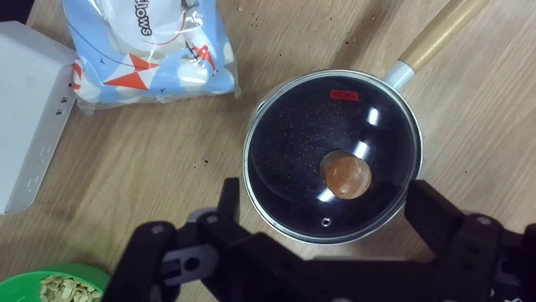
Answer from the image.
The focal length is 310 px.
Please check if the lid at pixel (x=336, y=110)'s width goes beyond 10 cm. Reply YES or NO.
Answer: YES
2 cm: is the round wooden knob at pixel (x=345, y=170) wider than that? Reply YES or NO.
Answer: YES
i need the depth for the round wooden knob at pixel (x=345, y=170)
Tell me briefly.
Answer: It's roughly 23.3 cm from the lens.
